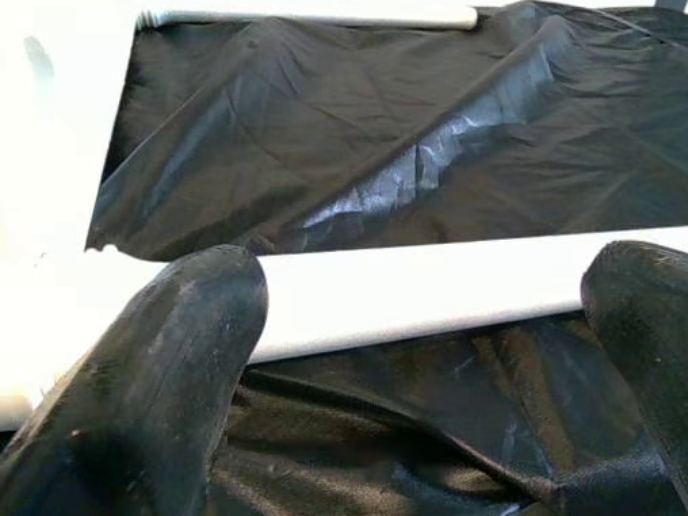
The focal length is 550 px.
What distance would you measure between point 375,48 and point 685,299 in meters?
0.483

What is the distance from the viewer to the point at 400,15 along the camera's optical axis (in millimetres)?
552

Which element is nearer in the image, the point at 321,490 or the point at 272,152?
the point at 321,490

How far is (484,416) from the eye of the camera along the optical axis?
0.575 ft

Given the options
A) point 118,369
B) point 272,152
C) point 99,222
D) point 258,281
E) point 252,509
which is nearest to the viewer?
point 118,369

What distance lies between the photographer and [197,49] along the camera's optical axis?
0.450 m

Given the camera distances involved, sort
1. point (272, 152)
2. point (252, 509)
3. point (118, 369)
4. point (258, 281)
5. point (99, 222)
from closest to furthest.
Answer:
point (118, 369) < point (258, 281) < point (252, 509) < point (99, 222) < point (272, 152)

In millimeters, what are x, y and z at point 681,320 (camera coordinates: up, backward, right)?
(-8, -71, 45)

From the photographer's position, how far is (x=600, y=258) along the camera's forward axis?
94 mm

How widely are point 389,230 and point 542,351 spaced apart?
3.62 inches

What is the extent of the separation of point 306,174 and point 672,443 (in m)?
0.244

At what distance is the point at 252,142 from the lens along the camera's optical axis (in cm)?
32.0

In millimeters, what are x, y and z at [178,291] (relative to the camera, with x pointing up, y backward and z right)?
(-5, -77, -22)

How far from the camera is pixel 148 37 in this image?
0.464 m

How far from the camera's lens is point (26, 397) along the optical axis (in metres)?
0.121

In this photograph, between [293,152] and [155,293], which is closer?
[155,293]

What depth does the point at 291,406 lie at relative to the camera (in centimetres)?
17.5

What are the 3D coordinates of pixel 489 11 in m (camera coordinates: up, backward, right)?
(0.295, -0.639, 0.175)

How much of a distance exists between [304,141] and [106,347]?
273 mm

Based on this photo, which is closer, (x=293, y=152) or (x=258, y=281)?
(x=258, y=281)

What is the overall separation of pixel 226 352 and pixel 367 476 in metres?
0.096

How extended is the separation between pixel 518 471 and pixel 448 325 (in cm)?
5.0

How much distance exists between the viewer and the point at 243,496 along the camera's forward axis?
0.500ft
